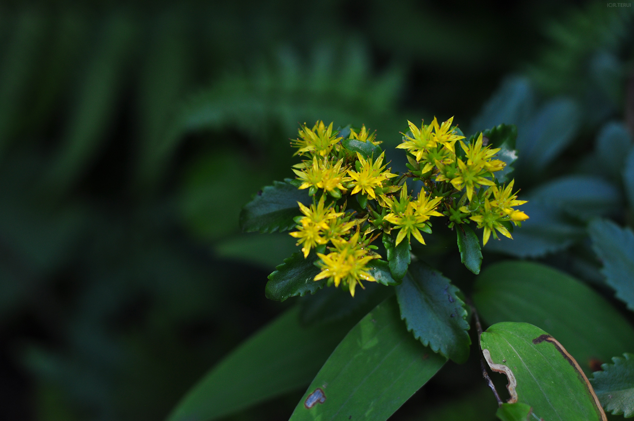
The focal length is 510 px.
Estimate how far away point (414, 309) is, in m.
0.155
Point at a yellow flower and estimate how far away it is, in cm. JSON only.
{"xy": [475, 167], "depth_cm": 14.6}
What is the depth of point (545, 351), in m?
0.151
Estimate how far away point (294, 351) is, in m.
0.198
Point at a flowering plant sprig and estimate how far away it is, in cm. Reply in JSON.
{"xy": [387, 195], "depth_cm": 15.9}
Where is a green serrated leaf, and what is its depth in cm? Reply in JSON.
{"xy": [434, 312], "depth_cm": 15.5}
